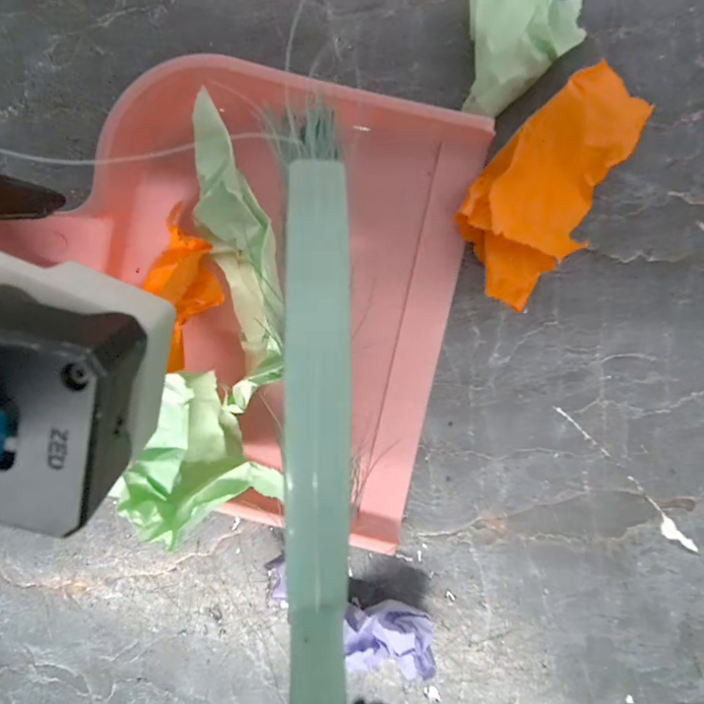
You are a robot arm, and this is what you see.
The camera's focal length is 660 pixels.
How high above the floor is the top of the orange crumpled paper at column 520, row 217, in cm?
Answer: 2 centimetres.
